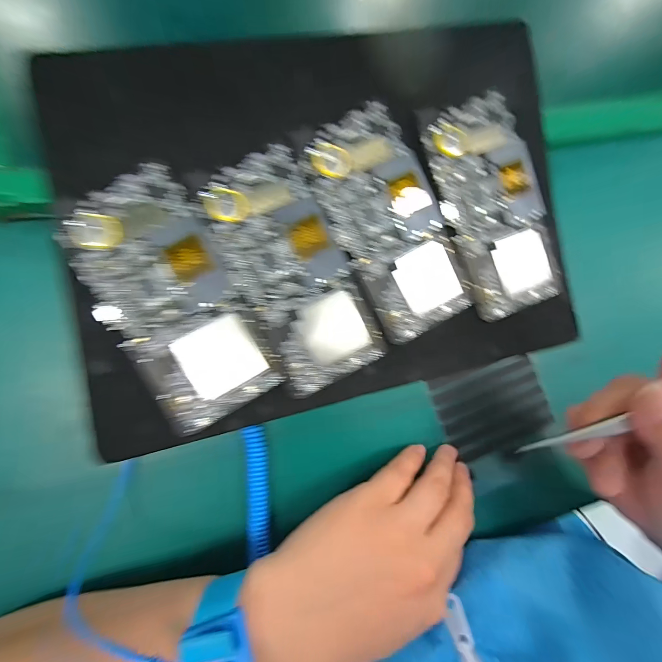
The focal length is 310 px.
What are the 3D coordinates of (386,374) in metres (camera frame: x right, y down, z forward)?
(0.040, 0.031, 0.225)

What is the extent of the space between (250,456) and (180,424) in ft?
0.168

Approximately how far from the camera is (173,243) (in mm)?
190

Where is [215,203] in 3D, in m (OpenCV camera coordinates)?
(-0.072, -0.079, 0.194)

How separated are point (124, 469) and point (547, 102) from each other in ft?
3.379

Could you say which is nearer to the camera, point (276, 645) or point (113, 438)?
point (276, 645)

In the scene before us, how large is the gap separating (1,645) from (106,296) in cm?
20.1

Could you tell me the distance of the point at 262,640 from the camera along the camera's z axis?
0.137 metres

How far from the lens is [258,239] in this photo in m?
0.203

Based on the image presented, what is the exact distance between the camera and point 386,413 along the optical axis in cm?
24.9

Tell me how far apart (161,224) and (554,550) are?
0.324 meters

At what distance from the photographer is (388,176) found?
216 mm

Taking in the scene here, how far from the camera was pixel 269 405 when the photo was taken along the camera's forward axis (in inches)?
7.88

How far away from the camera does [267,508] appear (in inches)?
8.19

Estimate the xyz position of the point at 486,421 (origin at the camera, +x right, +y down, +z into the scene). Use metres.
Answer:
(0.123, 0.072, 0.248)

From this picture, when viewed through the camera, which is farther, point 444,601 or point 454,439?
point 454,439

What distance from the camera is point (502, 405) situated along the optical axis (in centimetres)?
25.1

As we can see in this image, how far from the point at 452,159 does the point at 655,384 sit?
0.180 meters

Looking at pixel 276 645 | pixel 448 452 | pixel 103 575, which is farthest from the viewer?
pixel 448 452

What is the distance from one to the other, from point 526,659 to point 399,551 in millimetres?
70

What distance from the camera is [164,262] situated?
0.189 m

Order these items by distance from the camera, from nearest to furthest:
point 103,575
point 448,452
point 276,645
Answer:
point 276,645, point 103,575, point 448,452

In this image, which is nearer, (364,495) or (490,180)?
(364,495)
